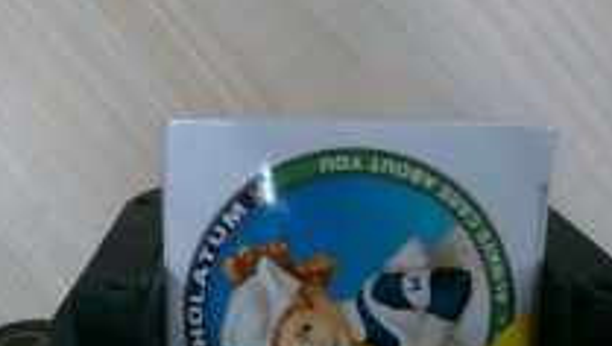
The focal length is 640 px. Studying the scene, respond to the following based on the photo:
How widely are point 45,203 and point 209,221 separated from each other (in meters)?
0.109

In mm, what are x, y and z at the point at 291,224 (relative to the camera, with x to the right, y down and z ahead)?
(-2, 6, 77)

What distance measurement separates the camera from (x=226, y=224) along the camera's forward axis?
0.077m

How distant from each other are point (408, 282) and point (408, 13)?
4.72 inches

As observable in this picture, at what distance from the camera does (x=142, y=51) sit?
169 mm

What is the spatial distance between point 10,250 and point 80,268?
0.019 meters

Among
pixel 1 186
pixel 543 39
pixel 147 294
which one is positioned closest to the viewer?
pixel 147 294

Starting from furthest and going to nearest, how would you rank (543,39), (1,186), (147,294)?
(543,39), (1,186), (147,294)

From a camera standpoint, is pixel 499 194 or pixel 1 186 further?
pixel 1 186

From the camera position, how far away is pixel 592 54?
19.1 cm

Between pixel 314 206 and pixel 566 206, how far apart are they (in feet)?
0.463

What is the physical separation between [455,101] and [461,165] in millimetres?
113

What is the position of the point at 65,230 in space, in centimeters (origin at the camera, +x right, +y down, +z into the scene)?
(-6.6, 1.6, 17.0)

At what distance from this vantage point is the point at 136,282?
0.072 m

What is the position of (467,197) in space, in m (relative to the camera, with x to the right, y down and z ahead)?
(0.019, 0.003, 0.078)

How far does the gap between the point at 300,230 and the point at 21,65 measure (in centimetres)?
12.0

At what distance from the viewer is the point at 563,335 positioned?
7.4 cm

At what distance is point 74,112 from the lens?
168 millimetres

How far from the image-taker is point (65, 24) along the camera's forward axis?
0.543 ft

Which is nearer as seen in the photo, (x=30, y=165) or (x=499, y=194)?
(x=499, y=194)

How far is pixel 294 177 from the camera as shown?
0.076 meters

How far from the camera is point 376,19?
179mm

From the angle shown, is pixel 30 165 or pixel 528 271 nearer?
pixel 528 271
